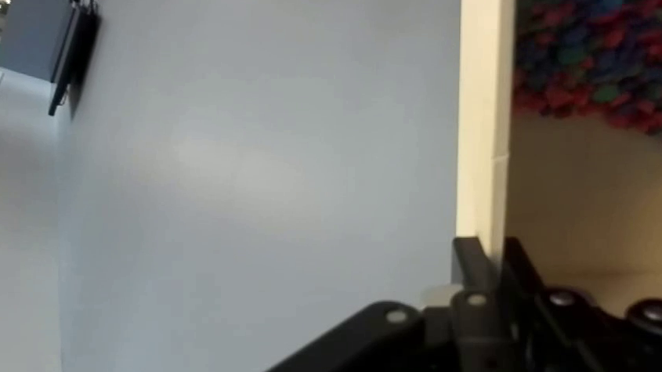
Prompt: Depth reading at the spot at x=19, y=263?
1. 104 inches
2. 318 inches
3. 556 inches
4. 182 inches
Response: 1.

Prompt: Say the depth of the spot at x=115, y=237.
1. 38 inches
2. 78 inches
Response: 2.

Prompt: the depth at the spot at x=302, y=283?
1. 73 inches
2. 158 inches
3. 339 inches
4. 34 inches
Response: 4.

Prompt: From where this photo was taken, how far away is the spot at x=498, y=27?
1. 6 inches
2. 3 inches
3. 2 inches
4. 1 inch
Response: 1.

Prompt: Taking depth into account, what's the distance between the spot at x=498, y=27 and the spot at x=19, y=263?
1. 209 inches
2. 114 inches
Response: 2.

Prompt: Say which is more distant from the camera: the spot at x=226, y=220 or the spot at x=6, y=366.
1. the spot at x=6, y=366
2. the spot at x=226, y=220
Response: 1.

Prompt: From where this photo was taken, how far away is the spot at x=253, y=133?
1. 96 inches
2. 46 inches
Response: 2.

